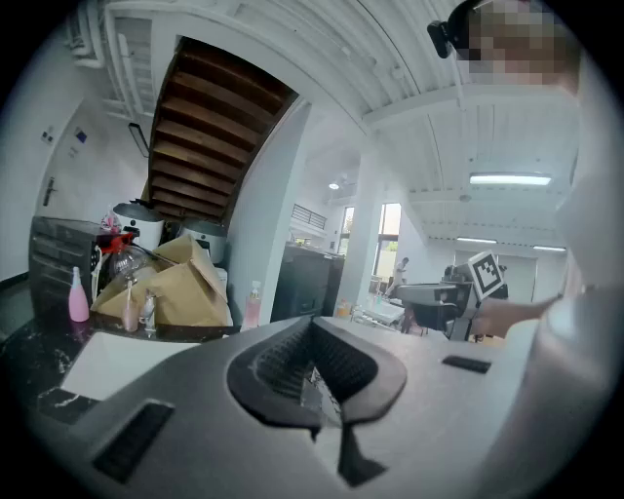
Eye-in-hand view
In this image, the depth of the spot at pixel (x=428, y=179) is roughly 208.0 cm.
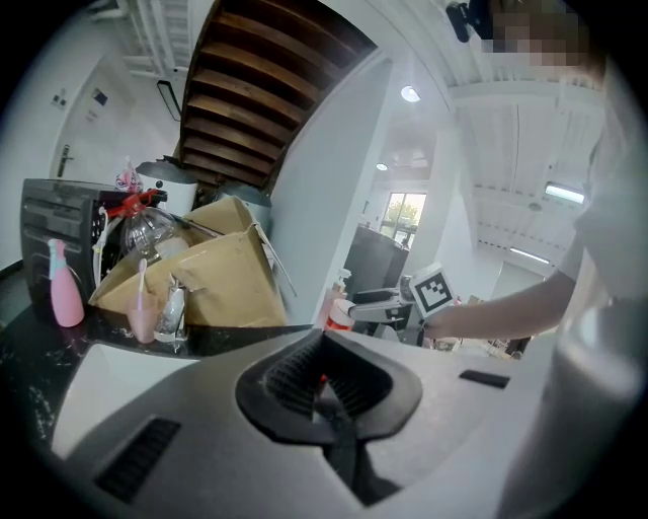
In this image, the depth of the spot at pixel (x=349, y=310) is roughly 28.1 cm.
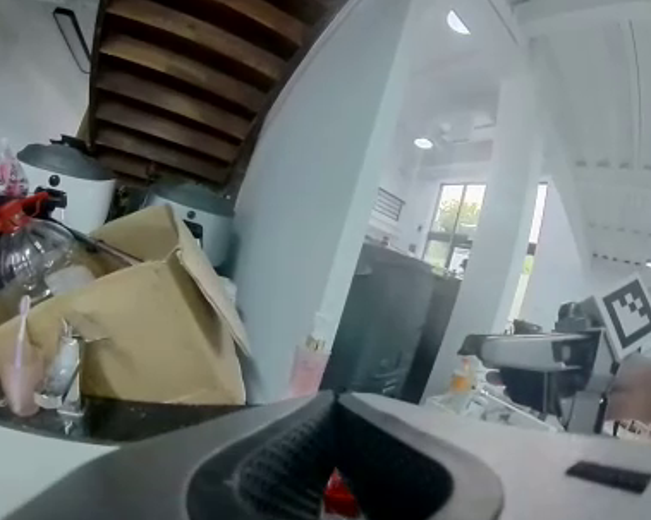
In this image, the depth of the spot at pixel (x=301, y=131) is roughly 147.0 cm.
